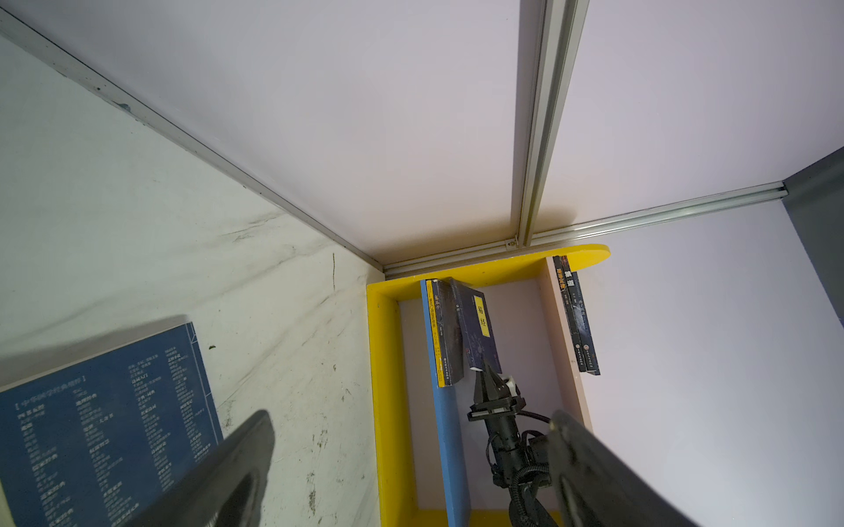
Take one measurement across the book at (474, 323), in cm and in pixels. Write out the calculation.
Real span ≈ 18.5 cm
Edges: (465, 284), (484, 366)
Span in pixels = sqrt((484 - 465)^2 + (366 - 284)^2) = 84 px
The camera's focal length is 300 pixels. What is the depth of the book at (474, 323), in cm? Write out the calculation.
Distance = focal length * real span / span in pixels = 300 * 18.5 / 84 = 66.1 cm
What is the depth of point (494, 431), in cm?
56.1
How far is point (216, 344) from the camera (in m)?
0.31
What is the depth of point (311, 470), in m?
0.41
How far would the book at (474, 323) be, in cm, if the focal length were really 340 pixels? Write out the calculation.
Distance = focal length * real span / span in pixels = 340 * 18.5 / 84 = 74.9 cm
